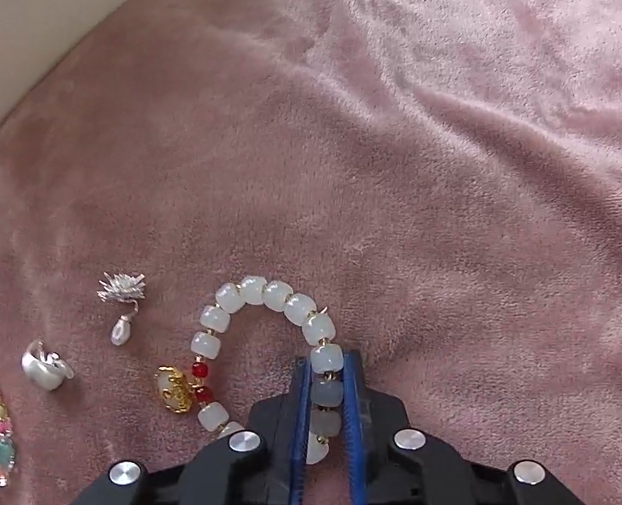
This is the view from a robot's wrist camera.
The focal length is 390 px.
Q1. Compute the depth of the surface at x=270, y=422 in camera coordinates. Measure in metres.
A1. 0.083

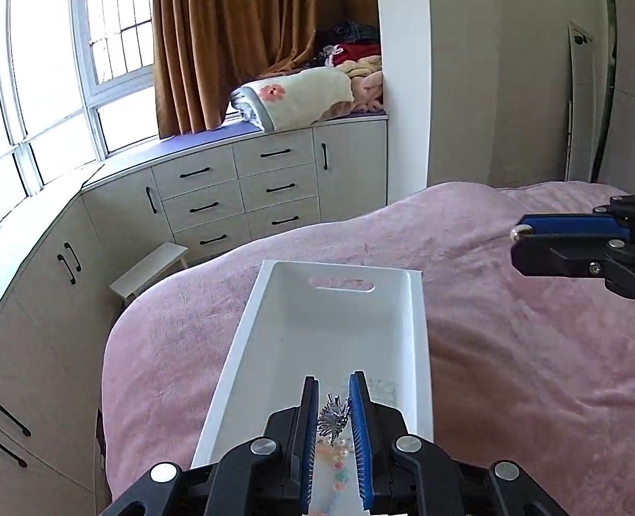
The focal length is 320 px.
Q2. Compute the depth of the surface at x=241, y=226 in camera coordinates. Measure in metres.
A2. 1.490

